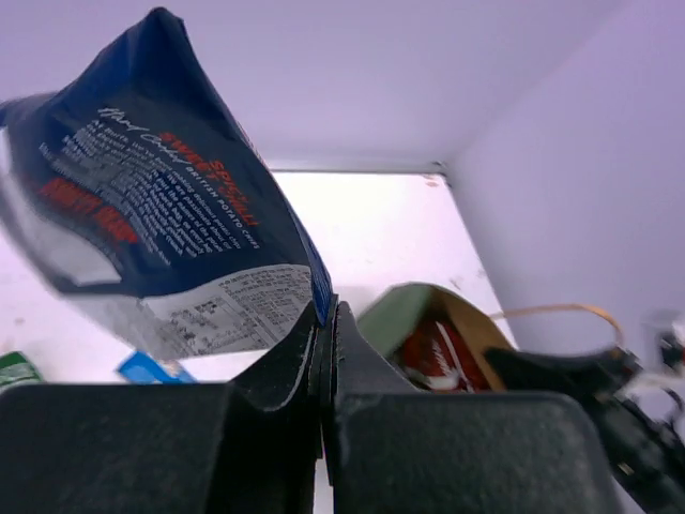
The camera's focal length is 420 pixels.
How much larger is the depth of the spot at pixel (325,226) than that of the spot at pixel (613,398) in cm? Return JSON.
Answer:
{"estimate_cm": 39.9}
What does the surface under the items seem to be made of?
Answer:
It seems to be a smooth white board, perhaps laminate or painted wood.
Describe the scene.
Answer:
A black gripper holds a dark blue and white bag of potato chips by its edge above a white surface. Below are a green item and a blue item on the left, and an open container with something red inside on the right. Pale walls stand behind, and blurry dark equipment with a cable is at the right.
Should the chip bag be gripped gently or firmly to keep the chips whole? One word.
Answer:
Gently
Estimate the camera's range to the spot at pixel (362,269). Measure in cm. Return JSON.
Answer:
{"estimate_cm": 73.5}
